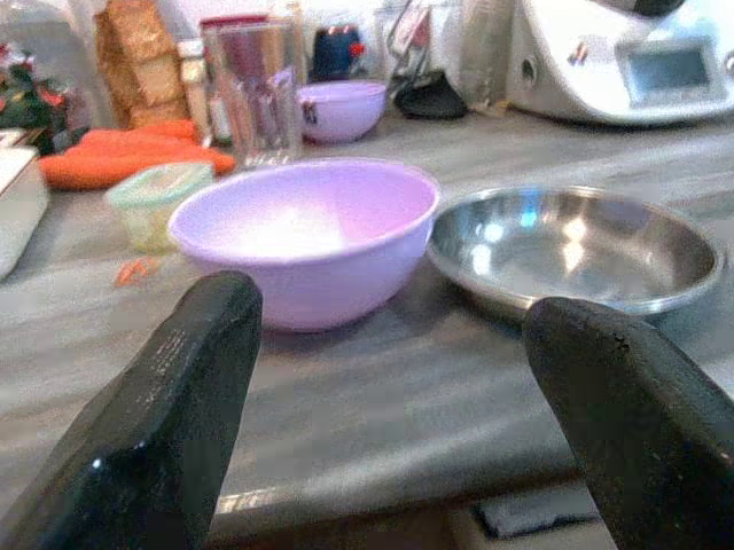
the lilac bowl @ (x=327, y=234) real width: 11.4 centimeters
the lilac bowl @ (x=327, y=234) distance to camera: 30.8 centimeters
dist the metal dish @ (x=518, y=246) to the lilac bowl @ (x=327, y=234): 12.5 centimeters
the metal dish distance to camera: 30.2 centimeters
